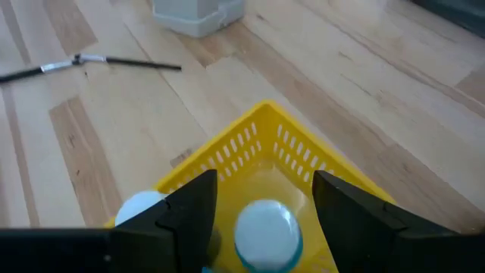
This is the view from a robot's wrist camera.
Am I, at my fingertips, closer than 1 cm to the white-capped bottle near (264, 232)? No
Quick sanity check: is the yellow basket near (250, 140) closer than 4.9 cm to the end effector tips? No
